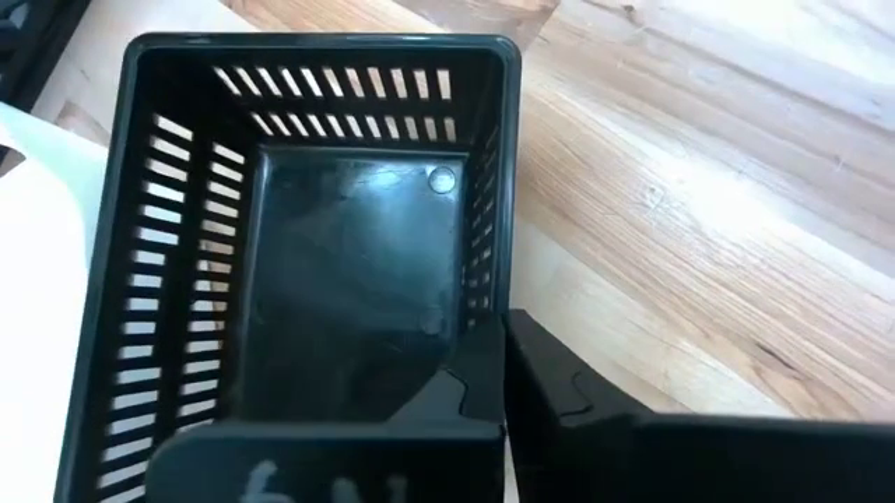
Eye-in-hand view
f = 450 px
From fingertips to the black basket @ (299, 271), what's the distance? 0.095 meters
